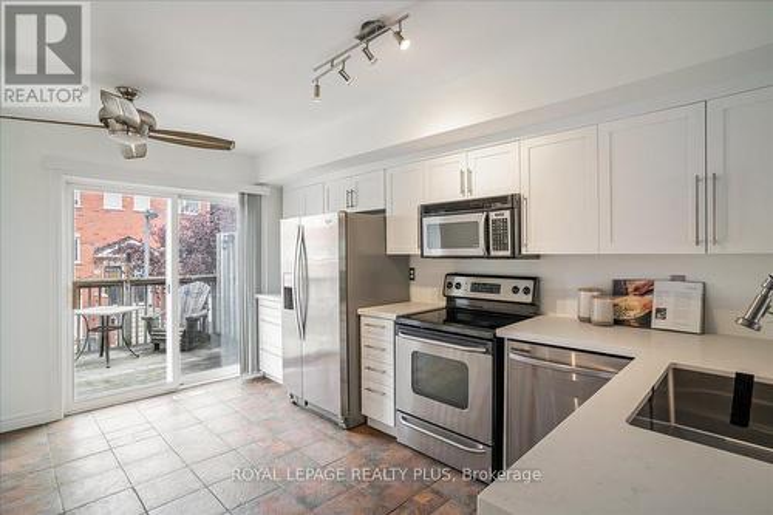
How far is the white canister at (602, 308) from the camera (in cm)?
226.8
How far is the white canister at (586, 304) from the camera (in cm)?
240.2
